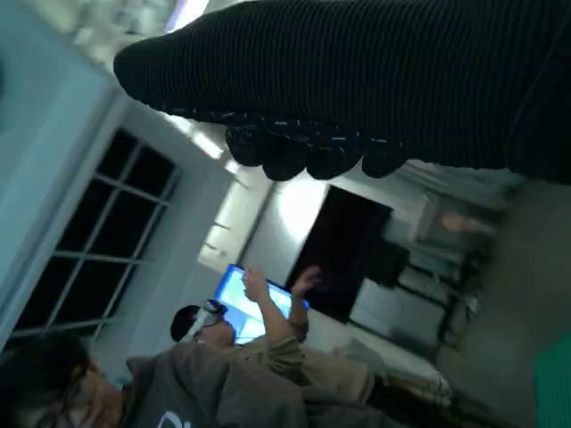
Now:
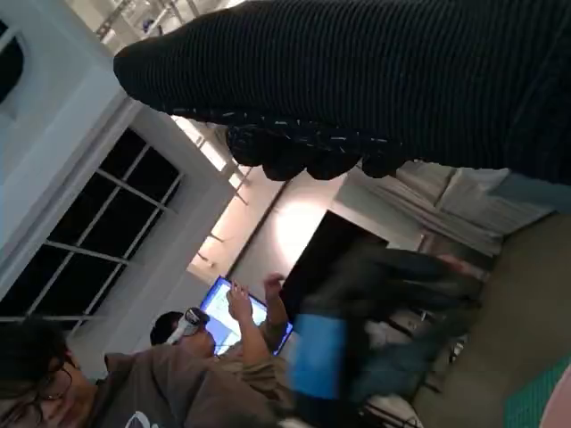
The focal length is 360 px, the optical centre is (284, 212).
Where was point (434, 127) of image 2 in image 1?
on the gripper
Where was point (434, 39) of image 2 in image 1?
on the gripper
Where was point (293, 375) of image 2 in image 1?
moved
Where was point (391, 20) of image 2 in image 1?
on the gripper
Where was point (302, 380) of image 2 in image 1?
moved
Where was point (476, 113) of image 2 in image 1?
on the gripper
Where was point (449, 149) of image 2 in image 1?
on the gripper
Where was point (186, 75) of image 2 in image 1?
on the gripper
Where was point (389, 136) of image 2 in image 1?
on the gripper
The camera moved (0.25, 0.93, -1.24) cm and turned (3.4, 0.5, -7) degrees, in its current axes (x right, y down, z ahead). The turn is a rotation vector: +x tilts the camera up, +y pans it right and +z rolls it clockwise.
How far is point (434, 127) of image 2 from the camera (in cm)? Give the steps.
Match in image 1: it moves with the camera, so can't triangulate
Estimated depth: about 6.2 cm
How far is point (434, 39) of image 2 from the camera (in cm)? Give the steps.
Match in image 1: it moves with the camera, so can't triangulate
Estimated depth: about 5.9 cm
